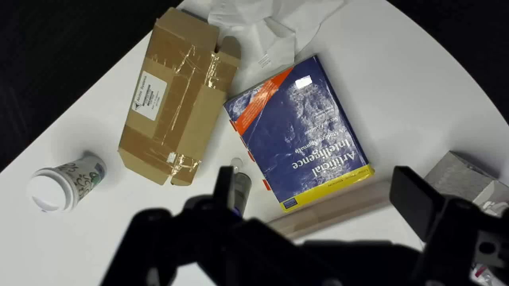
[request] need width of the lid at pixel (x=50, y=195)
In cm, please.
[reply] roughly 8.1cm
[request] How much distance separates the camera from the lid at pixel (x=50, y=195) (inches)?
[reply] roughly 20.2in
